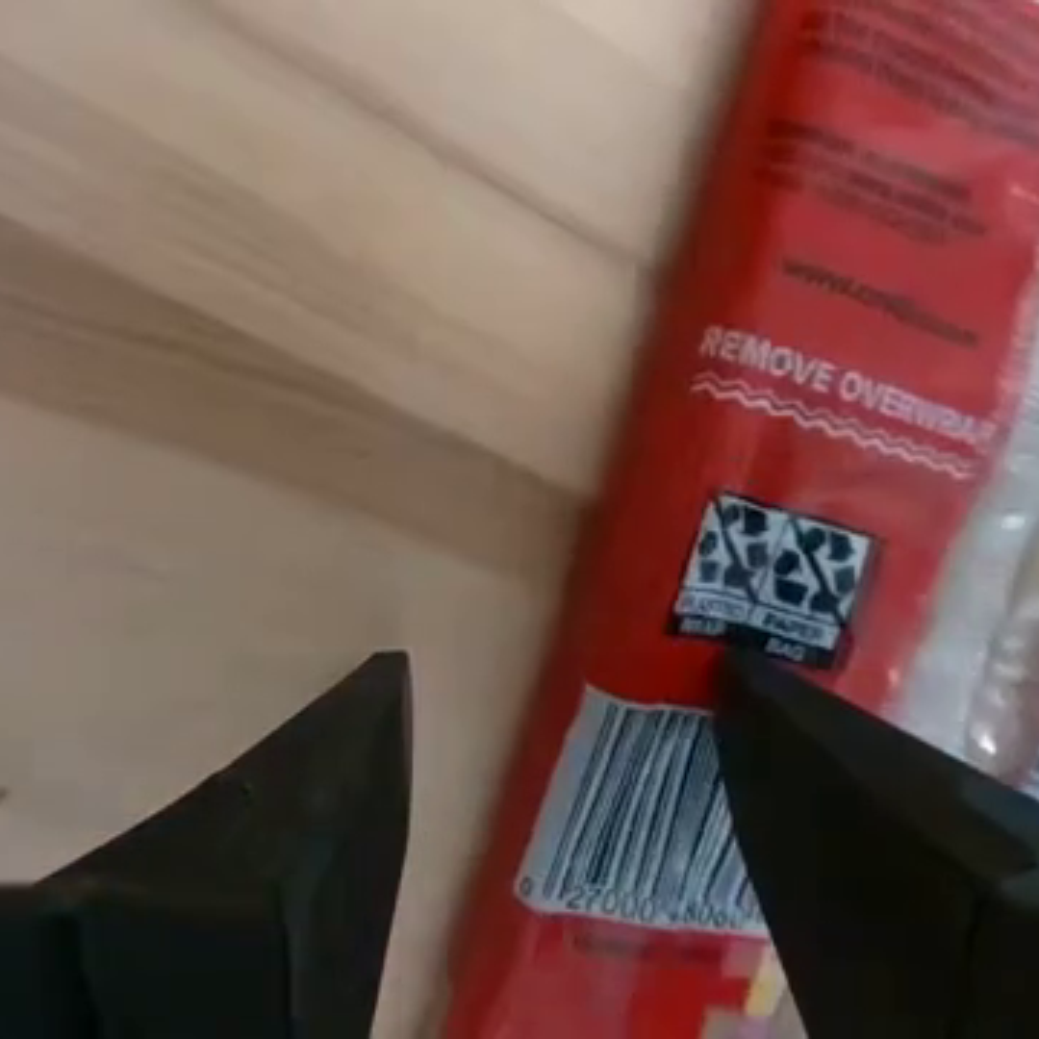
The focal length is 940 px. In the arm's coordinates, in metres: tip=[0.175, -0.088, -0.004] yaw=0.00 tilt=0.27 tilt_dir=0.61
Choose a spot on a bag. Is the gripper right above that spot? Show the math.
Bag: at (858, 460)
Spot straight below the gripper: (555, 661)
Gap right in the picture ≈ 0.036 m
Gap up in the picture ≈ 0.025 m
Picture right, in the arm's axes = (cos(yaw), sin(yaw)) = (cos(0.00), sin(0.00)) = (1.000, 0.000)
Picture up, in the arm's axes = (-sin(yaw), cos(yaw)) = (0.000, 1.000)
Move = gap right * picture right + gap up * picture up = 0.036 * (1.000, 0.000) + 0.025 * (0.000, 1.000) = (0.036, 0.025) m
New position = tip + move = (0.175, -0.088) + (0.036, 0.025) = (0.211, -0.063) m
Distance to move = sqrt(0.036^2 + 0.025^2) = 0.044 m
Lined up (within 0.02 m)? 0.044 >= 0.02, so no
